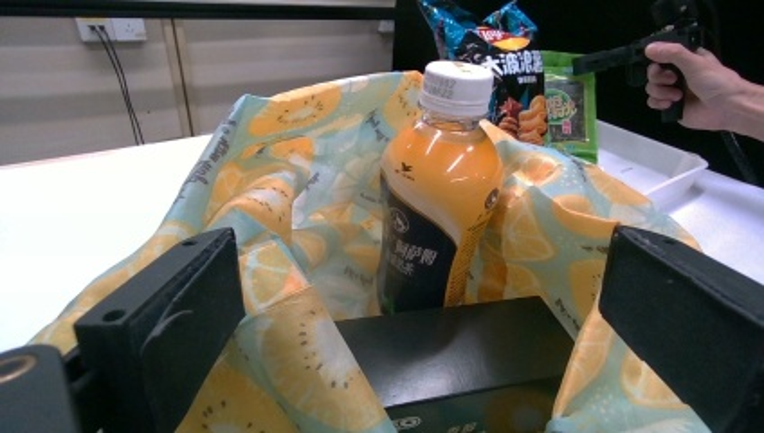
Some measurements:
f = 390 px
Input: If y grows downward from the top of the photo, does the orange drink bottle at pixel (442, 163) have a smaller y than the green packet at pixel (568, 89)?
Output: no
Input: Where should a highlight box go to cover the green packet at pixel (568, 89), left or right?
Output: right
Input: If a label said the white cap at pixel (456, 87) is shorter than the orange drink bottle at pixel (442, 163), would the label be inaccurate?
Output: no
Input: To move the orange drink bottle at pixel (442, 163) onto the spot of the green packet at pixel (568, 89) by the shortest path, which way does it go in the image, left or right?
Output: right
